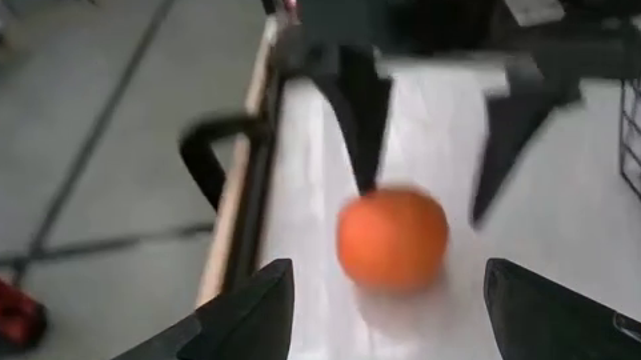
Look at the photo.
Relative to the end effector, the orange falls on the right.
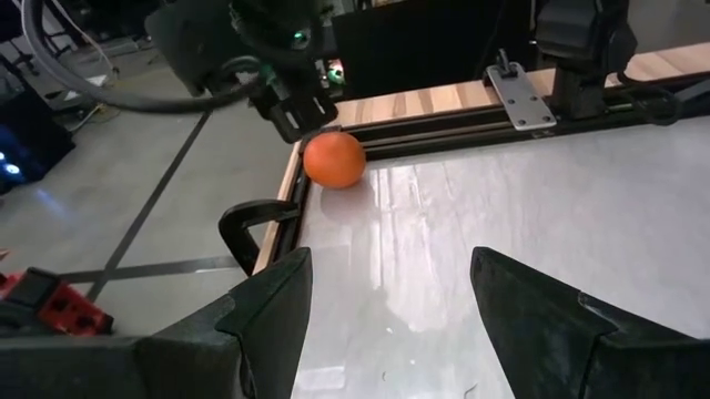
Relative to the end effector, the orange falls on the left.
